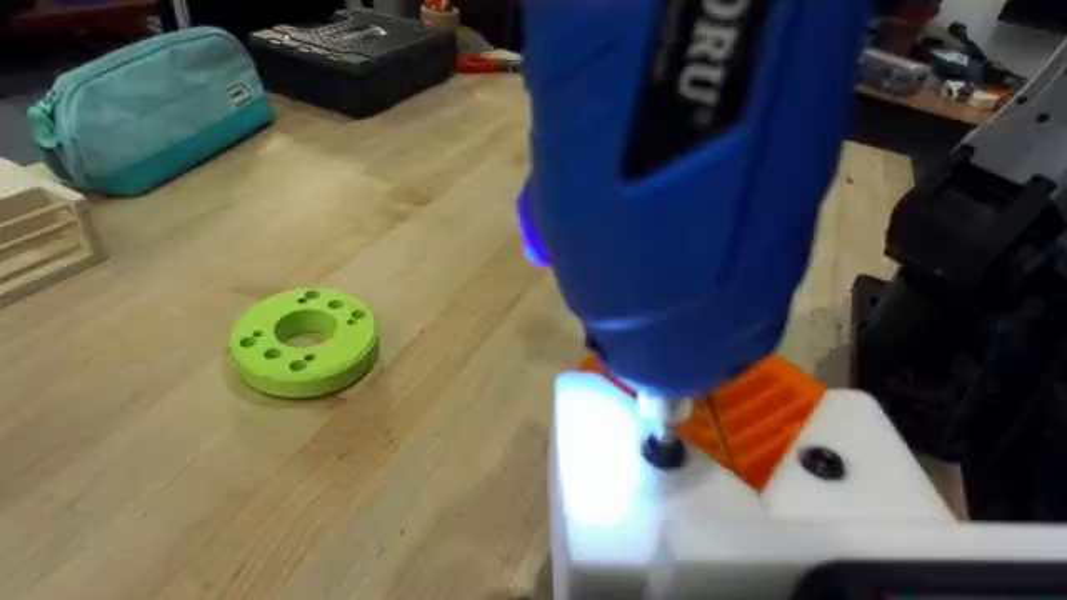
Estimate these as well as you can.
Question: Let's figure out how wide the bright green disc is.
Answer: 8.7 centimetres

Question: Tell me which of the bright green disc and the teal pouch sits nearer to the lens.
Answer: The bright green disc

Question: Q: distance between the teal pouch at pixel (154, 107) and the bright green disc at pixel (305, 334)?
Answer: 28.8 centimetres

